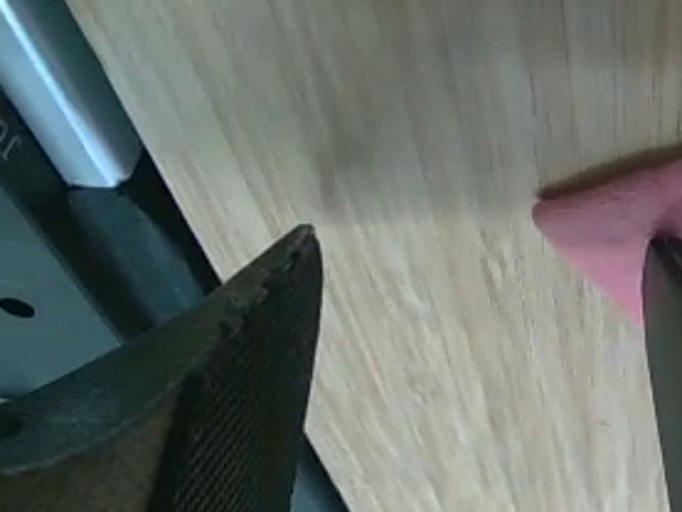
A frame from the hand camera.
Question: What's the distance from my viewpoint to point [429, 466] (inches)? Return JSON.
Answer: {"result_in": 8.9}

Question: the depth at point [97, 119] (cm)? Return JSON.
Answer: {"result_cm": 14.8}

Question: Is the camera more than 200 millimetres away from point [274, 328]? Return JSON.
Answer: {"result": false}

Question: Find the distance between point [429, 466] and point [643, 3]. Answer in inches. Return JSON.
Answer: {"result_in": 5.5}

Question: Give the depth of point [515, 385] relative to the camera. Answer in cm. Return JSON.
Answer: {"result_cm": 18.9}

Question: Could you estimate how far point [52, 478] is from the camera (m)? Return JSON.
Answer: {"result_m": 0.068}

